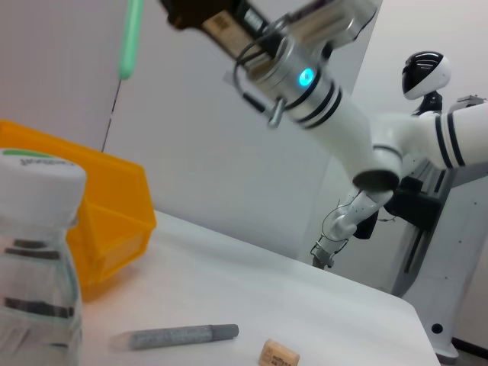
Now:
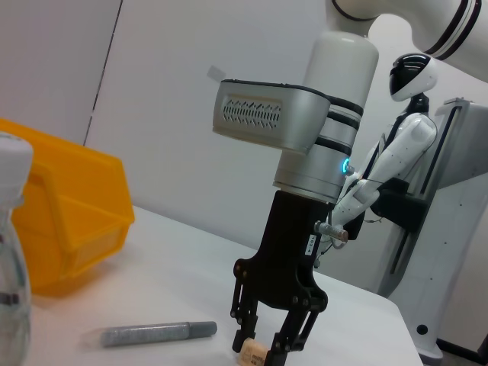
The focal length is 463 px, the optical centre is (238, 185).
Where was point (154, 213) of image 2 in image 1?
[171, 216]
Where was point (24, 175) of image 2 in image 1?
[79, 199]
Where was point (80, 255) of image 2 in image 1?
[107, 260]
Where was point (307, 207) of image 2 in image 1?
moved
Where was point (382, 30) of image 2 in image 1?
[394, 28]
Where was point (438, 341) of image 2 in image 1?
[454, 340]
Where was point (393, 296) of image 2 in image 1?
[407, 295]
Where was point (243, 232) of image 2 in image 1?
[259, 234]
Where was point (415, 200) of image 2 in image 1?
[429, 199]
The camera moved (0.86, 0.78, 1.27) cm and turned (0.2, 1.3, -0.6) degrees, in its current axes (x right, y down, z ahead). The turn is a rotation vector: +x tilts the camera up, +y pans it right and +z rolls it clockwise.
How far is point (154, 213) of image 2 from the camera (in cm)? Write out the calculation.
Same point in image 1: (171, 216)
Lens distortion: small
Corrected for the turn = (171, 216) rotated by (-0.2, -1.3, 0.6) degrees = (160, 217)
Shift in x = 160 - 154 = 6 px, too small to triangulate
Depth: about 82.6 cm
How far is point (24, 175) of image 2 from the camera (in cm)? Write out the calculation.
Same point in image 1: (79, 199)
Lens distortion: small
Corrected for the turn = (79, 199) rotated by (-0.2, -1.3, 0.6) degrees = (67, 199)
Shift in x = 67 - 24 = 43 px
Pixels from centre = 67 - 238 = -171 px
Depth = (focal length * move right - pixels from centre * move ahead) / shift = (463 * 0.86 - (-171) * 1.27) / 43 = (398.18 - (-217.17)) / 43 = 615.35 / 43 = 14.3 cm
